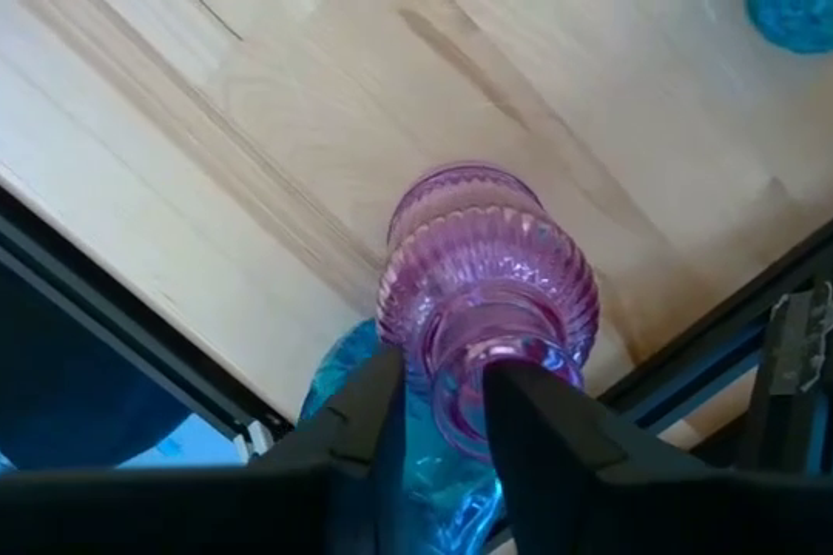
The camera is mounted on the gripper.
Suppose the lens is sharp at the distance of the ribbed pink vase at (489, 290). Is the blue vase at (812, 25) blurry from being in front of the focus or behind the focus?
Behind the focus.

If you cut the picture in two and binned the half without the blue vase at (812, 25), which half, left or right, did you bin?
Left.

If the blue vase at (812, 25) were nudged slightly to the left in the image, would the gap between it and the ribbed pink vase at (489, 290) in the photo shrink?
Yes.

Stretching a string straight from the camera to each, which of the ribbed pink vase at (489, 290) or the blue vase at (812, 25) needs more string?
The blue vase.

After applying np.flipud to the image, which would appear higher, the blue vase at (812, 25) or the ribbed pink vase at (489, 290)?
The ribbed pink vase.

